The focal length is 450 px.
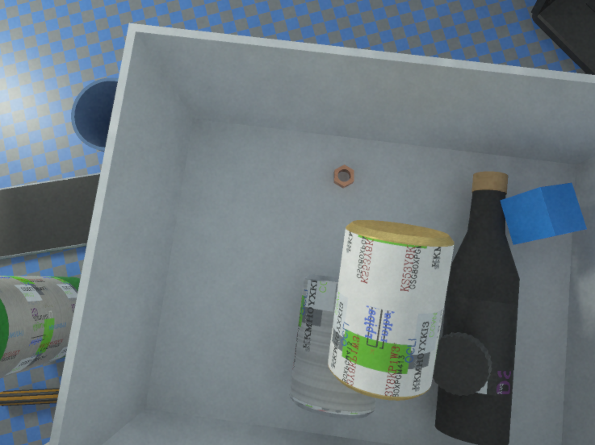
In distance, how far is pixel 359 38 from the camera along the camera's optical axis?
481mm

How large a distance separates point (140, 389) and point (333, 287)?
0.200 meters

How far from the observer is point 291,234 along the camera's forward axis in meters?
0.452

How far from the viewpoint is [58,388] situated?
43.0 cm

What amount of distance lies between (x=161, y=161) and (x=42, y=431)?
0.940ft

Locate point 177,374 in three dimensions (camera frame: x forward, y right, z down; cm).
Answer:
(43.6, -11.5, 14.6)

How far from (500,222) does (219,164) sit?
272 mm

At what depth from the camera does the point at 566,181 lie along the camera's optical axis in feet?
1.501

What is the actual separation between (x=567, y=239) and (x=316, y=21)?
1.107 feet

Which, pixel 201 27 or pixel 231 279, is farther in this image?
pixel 201 27

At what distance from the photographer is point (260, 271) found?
1.468ft

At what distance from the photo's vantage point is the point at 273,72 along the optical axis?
338mm

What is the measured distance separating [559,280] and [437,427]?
18.6cm

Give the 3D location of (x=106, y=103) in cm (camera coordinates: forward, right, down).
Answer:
(42.2, -17.9, -11.2)

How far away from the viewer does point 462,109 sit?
36.1cm

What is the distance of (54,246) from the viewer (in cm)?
44.6

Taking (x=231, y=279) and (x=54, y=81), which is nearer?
(x=231, y=279)

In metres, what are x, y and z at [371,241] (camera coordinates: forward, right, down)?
(0.291, 0.047, 0.012)

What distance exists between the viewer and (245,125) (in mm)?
466

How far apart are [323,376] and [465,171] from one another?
24.8 cm
